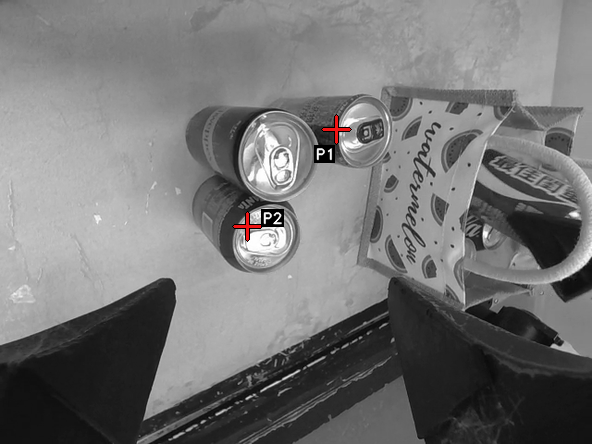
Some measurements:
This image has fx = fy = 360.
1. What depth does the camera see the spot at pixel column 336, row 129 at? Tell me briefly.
Roughly 247 mm from the viewpoint.
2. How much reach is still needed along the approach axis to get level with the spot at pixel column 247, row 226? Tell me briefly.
About 91 mm, forward only.
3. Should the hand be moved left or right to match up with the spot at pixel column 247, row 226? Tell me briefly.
Going by the photo, left.
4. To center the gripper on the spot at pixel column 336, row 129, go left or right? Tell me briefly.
My answer: right.
